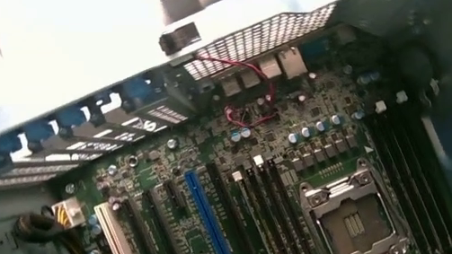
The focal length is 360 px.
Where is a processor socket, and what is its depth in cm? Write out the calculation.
Pixel: (358, 237)
Opposite edges: (314, 238), (388, 207)
Apparent size = √((388 − 314)² + (238 − 207)²) = 80 px
Real size ≈ 7.0 cm
Distance = focal length × real size ÷ apparent size = 360 × 7.0 ÷ 80 = 31.5 cm
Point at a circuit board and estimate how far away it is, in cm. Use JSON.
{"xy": [208, 187], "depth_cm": 31.8}
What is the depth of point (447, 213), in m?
0.313
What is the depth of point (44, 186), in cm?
31.0
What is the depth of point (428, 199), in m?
0.313
